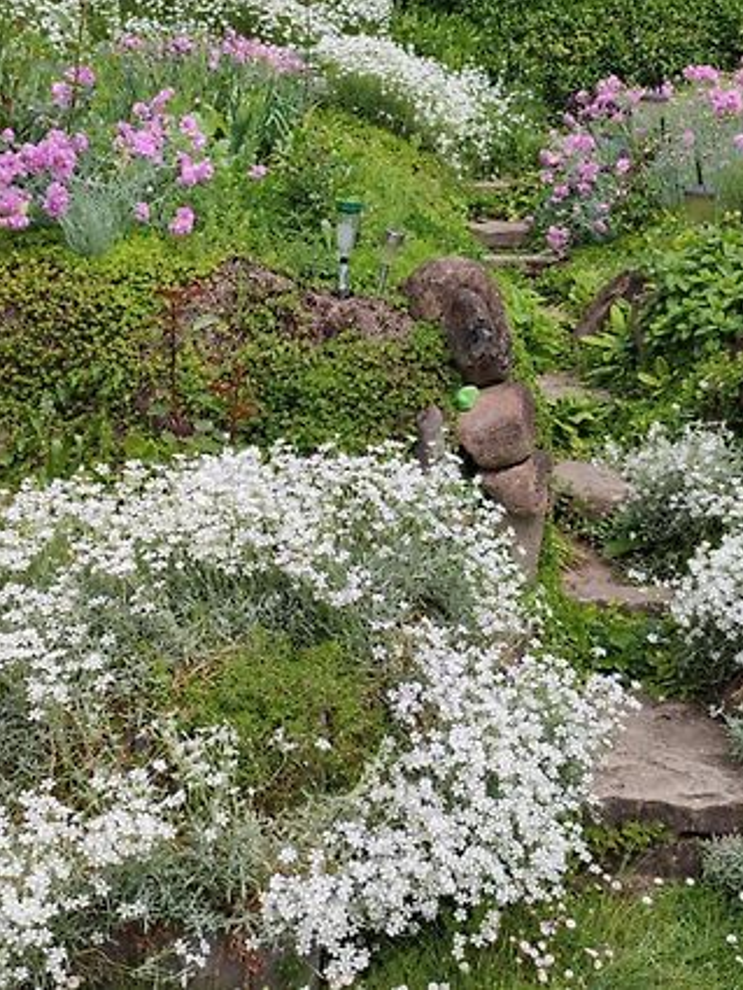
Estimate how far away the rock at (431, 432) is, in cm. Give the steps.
Endpoints: (432, 404), (430, 465)
True size ≈ 24.1 cm
Size in pixels = sqrt((432 - 430)^2 + (465 - 404)^2) = 61 px
Focal length ≈ 1470 px
Distance = focal length * true size / size in pixels = 1470 * 24.1 / 61 = 580.8 cm
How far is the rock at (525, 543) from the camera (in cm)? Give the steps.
Endpoints: (529, 514), (530, 580)
True size ≈ 26.4 cm
Size in pixels = sqrt((530 - 529)^2 + (580 - 514)^2) = 66 px
Distance = focal length * true size / size in pixels = 1470 * 26.4 / 66 = 588.0 cm
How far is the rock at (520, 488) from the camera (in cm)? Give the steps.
Endpoints: (479, 475), (550, 475)
True size ≈ 28.2 cm
Size in pixels = 550 - 479 = 71 px
Distance = focal length * true size / size in pixels = 1470 * 28.2 / 71 = 583.9 cm
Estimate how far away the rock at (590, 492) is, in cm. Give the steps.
Endpoints: (552, 488), (628, 488)
True size ≈ 36.0 cm
Size in pixels = 628 - 552 = 76 px
Distance = focal length * true size / size in pixels = 1470 * 36.0 / 76 = 696.3 cm
